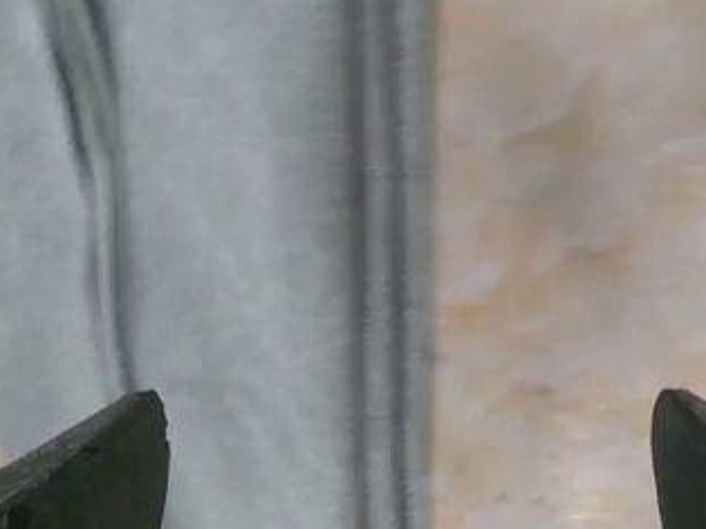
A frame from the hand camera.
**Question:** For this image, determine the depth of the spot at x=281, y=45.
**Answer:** Estimated at 0.236 m.

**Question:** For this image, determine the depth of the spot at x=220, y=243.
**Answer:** Estimated at 0.268 m.

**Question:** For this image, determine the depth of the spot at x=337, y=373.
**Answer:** Estimated at 0.252 m.

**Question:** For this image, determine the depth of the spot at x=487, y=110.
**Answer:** Estimated at 0.206 m.

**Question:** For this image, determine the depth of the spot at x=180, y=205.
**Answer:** Estimated at 0.275 m.

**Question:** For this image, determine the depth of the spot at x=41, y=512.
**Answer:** Estimated at 0.100 m.

